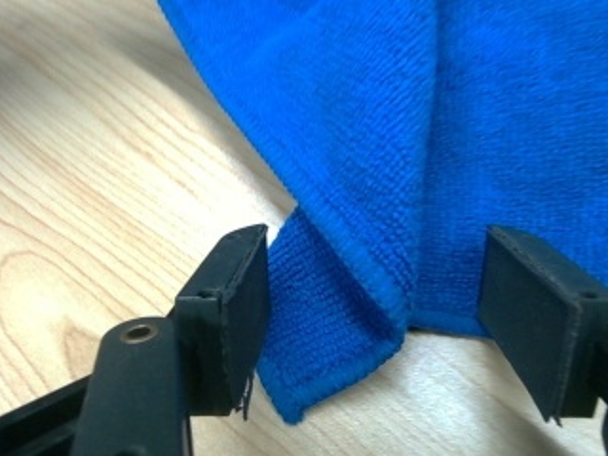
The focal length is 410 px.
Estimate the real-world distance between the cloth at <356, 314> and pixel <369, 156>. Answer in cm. 3.5cm
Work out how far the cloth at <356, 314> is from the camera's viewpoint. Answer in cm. 8.9cm
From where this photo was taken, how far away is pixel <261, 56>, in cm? 13.2cm
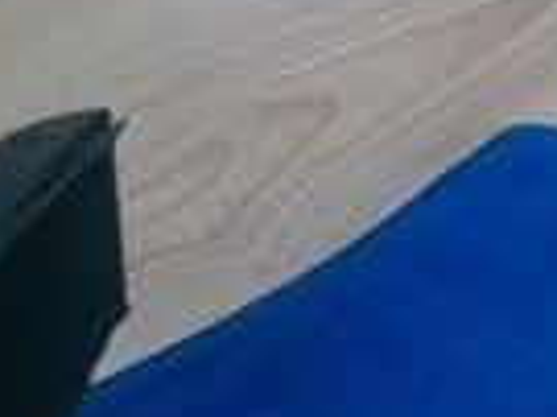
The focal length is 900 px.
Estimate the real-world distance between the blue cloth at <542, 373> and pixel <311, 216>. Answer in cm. 5.3cm
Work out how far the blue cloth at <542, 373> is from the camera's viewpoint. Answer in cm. 16.5cm
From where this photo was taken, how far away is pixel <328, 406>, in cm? 15.6cm
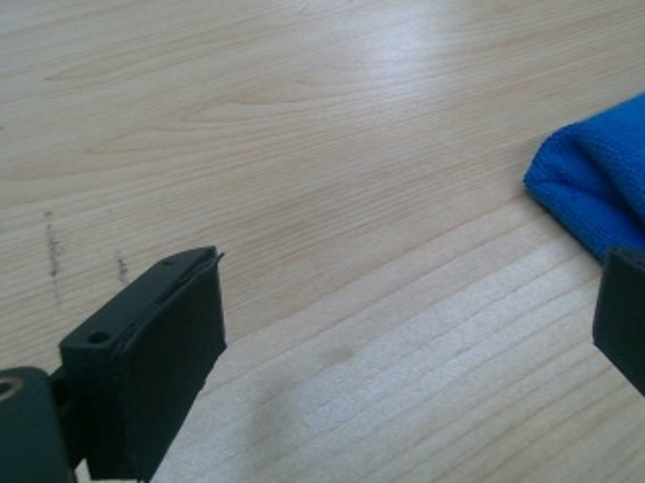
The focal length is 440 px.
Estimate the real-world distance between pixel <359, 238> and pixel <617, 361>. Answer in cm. 9.1cm
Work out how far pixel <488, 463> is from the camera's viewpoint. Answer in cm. 11.5cm
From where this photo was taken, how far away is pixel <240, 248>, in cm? 15.7cm
